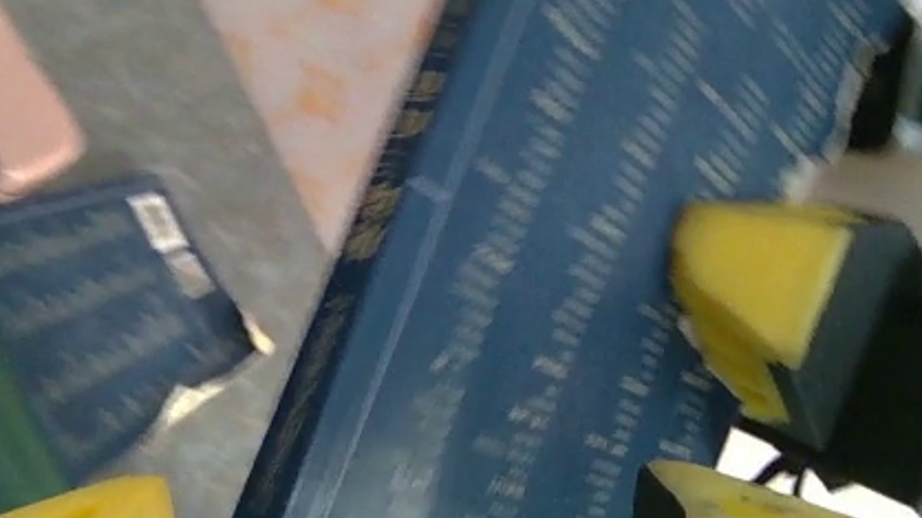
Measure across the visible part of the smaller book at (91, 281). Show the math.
Actual size: about 11.9 cm
Endpoints: (46, 196), (160, 408)
Size in pixels = sqrt((160 - 46)^2 + (408 - 196)^2) = 241 px
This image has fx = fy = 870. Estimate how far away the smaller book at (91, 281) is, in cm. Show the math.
Distance from the camera = focal length * actual size / size in pixels = 870 * 11.9 / 241 = 43.0 cm
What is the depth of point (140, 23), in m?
0.62
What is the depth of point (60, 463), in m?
0.36
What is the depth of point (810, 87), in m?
0.21
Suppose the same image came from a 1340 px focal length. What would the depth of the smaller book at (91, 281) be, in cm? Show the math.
Distance from the camera = focal length * actual size / size in pixels = 1340 * 11.9 / 241 = 66.2 cm
